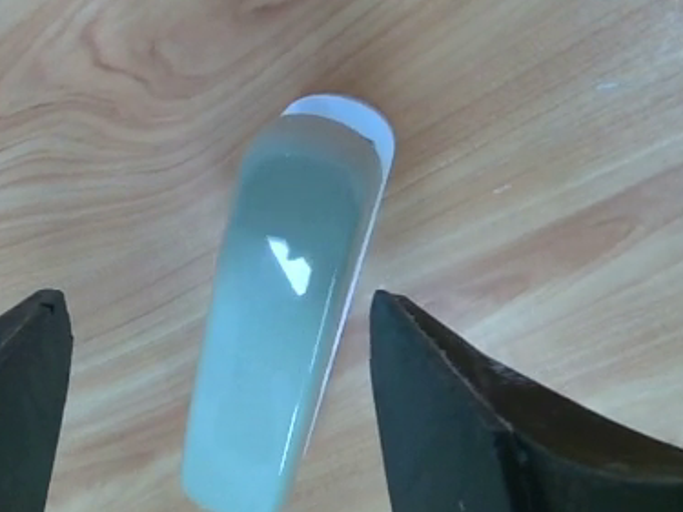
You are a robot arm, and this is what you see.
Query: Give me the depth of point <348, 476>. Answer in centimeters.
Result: 23 centimeters
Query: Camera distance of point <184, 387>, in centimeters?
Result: 23 centimeters
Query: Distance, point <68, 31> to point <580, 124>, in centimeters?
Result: 13 centimeters
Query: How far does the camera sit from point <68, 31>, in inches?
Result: 8 inches
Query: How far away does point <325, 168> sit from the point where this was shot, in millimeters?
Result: 153 millimeters
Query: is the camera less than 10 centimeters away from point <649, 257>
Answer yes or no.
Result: no
